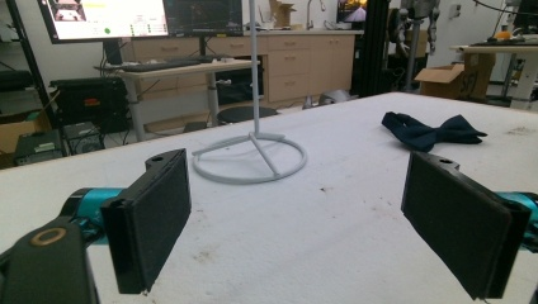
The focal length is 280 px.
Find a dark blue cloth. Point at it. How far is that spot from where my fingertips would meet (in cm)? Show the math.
Where the fingertips would meet: pixel (292, 170), depth ≈ 11.4 cm
Dark blue cloth: pixel (415, 134), depth ≈ 35.9 cm
Ahead = object depth − fingertip depth = 35.9 − 11.4 = 24.5 cm
Right of the fingertips ≈ 18.2 cm
Down from the fingertips ≈ -3.0 cm
Straight-line distance = √(ahead² + right² + down²) = √(24.5² + 18.2² + (-3.0)²) = 30.7 cm
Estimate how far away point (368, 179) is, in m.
0.284
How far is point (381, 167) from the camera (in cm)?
30.7
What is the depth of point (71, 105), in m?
2.297
